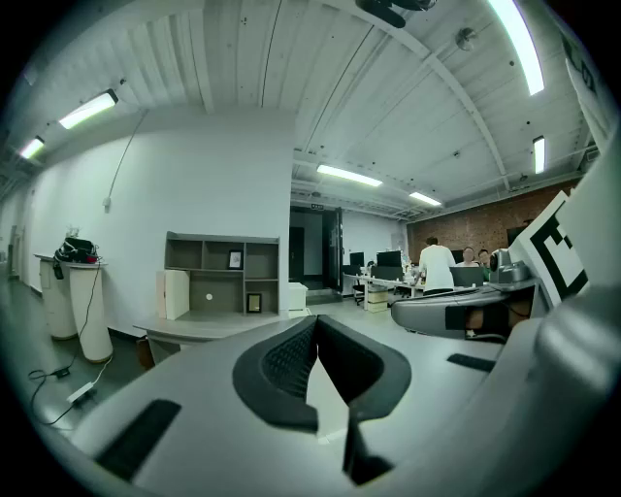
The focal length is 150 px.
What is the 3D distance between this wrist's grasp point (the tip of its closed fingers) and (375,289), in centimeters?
324.4

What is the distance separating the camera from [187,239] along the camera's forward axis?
89.5 centimetres

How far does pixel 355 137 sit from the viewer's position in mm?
1785

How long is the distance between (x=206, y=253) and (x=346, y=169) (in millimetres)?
2047

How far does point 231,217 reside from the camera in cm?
109.8

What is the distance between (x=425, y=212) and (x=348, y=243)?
297.4 centimetres

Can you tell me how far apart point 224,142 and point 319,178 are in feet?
6.68

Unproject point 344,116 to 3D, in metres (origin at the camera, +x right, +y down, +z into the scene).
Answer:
(0.422, -1.606, 1.452)

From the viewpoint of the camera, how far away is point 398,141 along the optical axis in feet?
5.70

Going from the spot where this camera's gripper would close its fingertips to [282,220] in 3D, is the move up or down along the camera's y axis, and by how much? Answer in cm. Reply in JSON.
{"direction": "up", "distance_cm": 27.0}

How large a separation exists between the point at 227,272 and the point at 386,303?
322.2 cm

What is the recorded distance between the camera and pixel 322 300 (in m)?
3.72

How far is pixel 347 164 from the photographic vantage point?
8.037ft

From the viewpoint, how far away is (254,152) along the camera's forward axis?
120.1 centimetres

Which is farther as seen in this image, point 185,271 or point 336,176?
point 336,176

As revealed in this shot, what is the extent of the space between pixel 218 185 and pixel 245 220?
1.299 feet

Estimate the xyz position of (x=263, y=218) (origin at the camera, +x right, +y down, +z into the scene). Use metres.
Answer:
(-0.398, -0.227, 1.185)

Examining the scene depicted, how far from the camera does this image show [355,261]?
3613 mm

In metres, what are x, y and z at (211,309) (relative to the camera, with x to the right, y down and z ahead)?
(-0.795, 0.505, 0.983)

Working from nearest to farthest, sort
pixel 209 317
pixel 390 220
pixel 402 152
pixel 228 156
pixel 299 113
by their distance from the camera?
pixel 209 317 → pixel 228 156 → pixel 299 113 → pixel 402 152 → pixel 390 220

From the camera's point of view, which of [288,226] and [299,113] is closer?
[288,226]

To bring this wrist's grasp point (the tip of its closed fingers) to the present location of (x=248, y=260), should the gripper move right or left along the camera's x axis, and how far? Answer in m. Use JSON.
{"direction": "left", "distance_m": 0.503}

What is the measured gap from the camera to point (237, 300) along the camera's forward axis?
1059 mm

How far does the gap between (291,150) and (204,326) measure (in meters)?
1.64

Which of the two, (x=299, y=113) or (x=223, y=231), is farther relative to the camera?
(x=299, y=113)

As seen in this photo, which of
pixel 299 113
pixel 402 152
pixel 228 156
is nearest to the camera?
pixel 228 156

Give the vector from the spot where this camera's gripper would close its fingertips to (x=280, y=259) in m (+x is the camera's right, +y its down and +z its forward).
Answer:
(-0.259, 0.062, 1.093)
